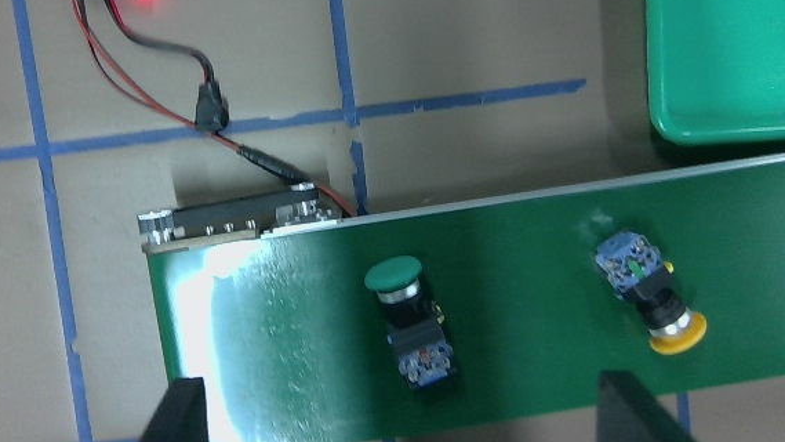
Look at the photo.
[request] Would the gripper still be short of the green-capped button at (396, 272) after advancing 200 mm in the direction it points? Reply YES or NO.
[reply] YES
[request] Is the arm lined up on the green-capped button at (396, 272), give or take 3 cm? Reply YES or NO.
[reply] NO
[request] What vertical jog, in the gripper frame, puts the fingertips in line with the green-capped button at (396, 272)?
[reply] 49 mm down
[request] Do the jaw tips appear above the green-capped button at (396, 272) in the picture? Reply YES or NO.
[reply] NO
